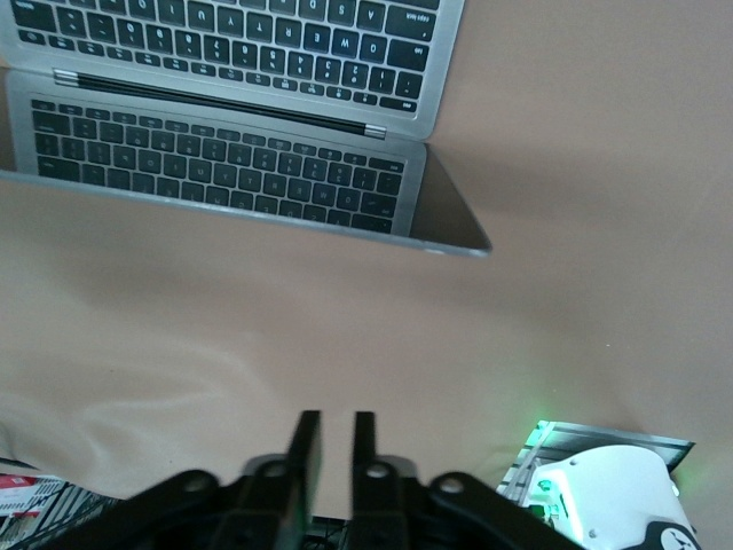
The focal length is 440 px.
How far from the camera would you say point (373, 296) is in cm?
41.8

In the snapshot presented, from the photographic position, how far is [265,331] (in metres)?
0.45

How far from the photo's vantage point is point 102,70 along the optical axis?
30.7 centimetres

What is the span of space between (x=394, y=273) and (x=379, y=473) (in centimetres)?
29.4

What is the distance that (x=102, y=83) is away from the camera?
311 millimetres

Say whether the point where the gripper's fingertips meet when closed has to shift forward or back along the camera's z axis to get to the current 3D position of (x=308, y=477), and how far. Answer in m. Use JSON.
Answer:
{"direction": "back", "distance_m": 0.030}

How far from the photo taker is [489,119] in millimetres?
327

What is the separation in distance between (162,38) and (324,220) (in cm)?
20.5

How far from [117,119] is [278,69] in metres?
0.11

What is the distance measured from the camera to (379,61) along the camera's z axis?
300 mm

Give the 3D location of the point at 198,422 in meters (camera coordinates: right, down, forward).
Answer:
(-0.204, 0.174, 0.526)

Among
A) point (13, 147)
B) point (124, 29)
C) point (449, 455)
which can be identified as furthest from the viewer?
point (449, 455)

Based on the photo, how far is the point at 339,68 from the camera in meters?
0.30

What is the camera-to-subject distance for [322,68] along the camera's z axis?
0.994ft

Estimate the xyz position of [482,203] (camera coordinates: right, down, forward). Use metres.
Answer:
(0.093, -0.060, 0.364)

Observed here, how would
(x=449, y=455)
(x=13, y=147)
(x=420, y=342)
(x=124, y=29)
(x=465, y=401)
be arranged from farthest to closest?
1. (x=449, y=455)
2. (x=465, y=401)
3. (x=420, y=342)
4. (x=124, y=29)
5. (x=13, y=147)

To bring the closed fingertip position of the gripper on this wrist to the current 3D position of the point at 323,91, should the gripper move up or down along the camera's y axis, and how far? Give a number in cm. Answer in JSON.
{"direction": "up", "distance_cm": 19.0}

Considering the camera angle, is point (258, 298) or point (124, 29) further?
point (258, 298)

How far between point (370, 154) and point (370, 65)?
0.06 meters

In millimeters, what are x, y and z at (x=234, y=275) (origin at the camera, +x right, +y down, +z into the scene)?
(-125, -1, 409)

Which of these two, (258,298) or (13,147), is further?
(258,298)

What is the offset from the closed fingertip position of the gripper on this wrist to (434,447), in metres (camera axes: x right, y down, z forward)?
(0.091, 0.150, 0.379)

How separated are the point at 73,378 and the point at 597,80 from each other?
581 mm

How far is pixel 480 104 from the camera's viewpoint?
0.32m

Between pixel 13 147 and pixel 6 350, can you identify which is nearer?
pixel 13 147

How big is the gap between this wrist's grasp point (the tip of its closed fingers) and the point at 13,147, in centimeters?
21.8

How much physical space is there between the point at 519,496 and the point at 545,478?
0.187 feet
